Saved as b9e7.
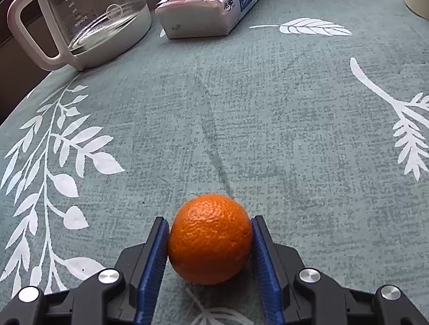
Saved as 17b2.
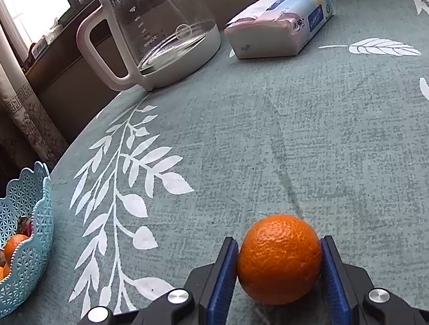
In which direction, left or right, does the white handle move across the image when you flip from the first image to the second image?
right
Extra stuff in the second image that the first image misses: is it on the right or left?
left
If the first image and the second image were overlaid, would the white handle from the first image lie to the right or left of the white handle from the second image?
left
